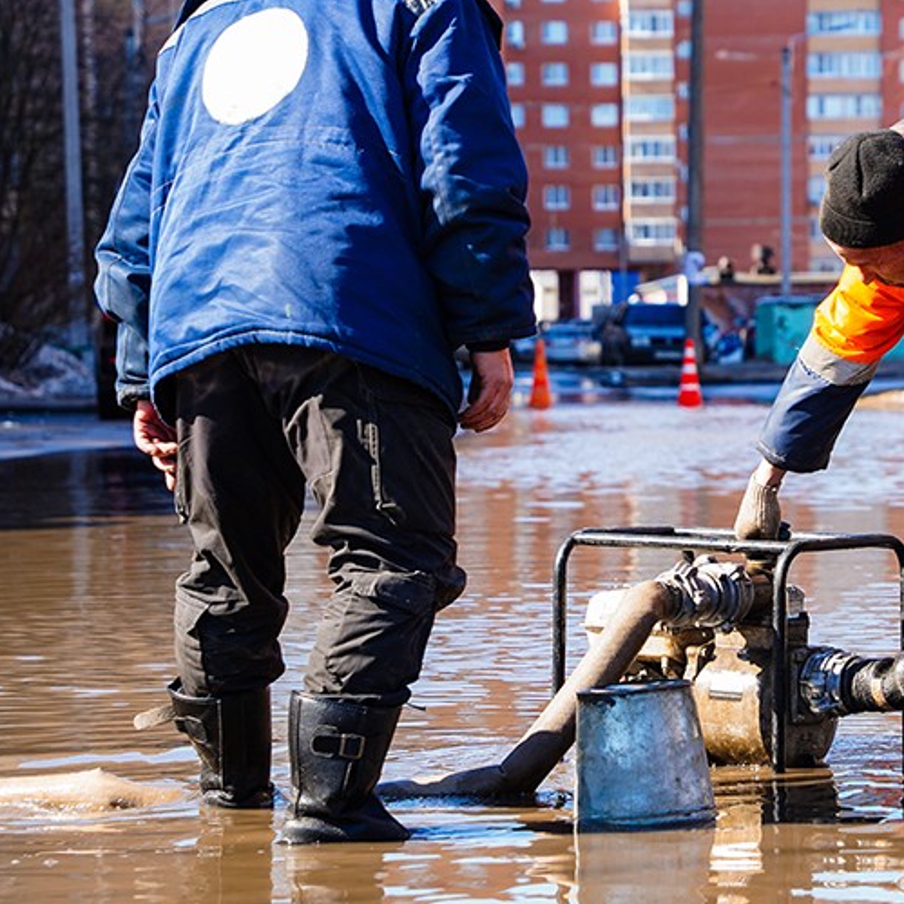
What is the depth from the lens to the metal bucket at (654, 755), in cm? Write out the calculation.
Opposite edges: (645, 682), (645, 829)
Physical size across the view ≈ 28.3 cm
Size in the image = 829 - 682 = 147 px
Focal length ≈ 2500 px
Depth = focal length * physical size / size in the image = 2500 * 28.3 / 147 = 481.3 cm
